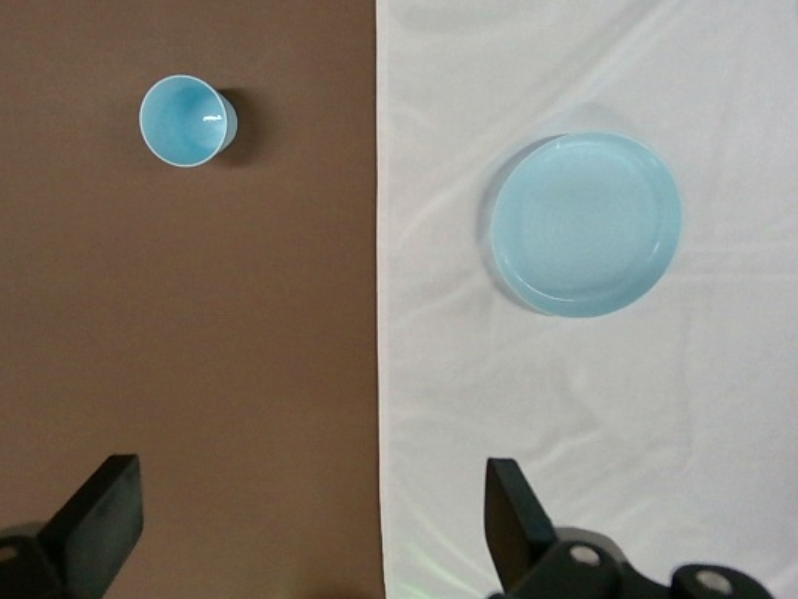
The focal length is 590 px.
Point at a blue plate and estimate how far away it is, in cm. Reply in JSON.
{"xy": [587, 224], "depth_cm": 58.4}
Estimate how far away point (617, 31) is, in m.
0.545
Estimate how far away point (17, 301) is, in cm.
63.4
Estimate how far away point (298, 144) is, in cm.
58.2
